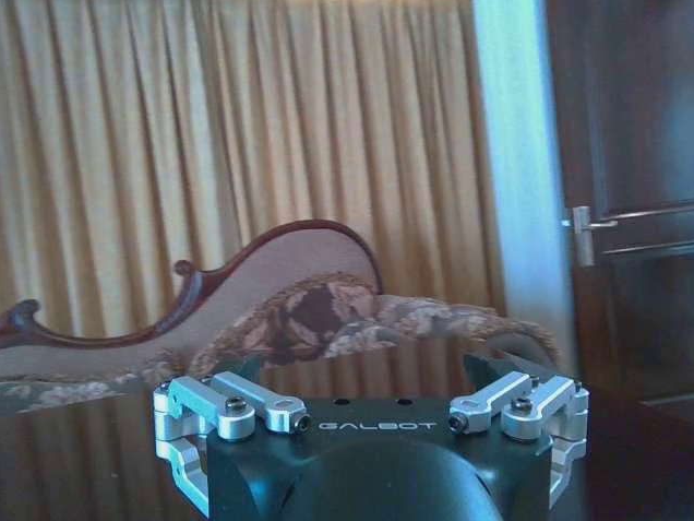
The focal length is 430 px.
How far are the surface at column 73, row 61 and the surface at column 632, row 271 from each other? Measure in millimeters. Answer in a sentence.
The direct distance between the surface at column 73, row 61 and the surface at column 632, row 271 works out to 2634 mm.

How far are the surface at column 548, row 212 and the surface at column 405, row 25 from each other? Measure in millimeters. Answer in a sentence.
The direct distance between the surface at column 548, row 212 and the surface at column 405, row 25 works out to 1424 mm.

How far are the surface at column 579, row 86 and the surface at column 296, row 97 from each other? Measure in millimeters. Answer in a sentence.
The direct distance between the surface at column 579, row 86 and the surface at column 296, row 97 works out to 1365 mm.

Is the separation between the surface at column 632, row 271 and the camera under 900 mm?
no

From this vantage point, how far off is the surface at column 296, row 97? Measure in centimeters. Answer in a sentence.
The surface at column 296, row 97 sits 231.1 cm from the camera.

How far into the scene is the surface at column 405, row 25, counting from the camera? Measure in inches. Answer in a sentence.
The distance between the lens and the surface at column 405, row 25 is 97.3 in.

